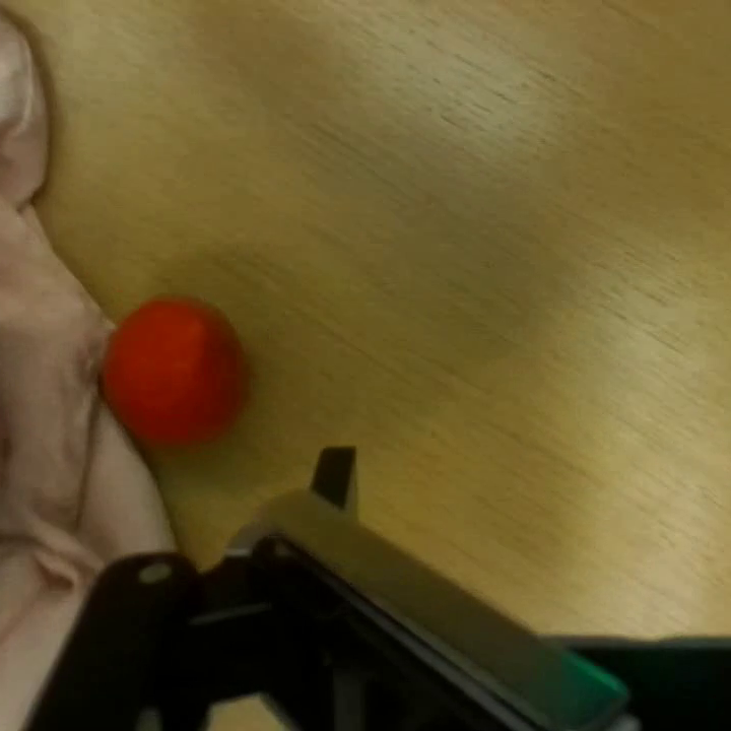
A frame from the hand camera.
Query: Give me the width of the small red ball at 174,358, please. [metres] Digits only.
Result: 0.044
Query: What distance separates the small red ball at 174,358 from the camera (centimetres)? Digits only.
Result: 22.9
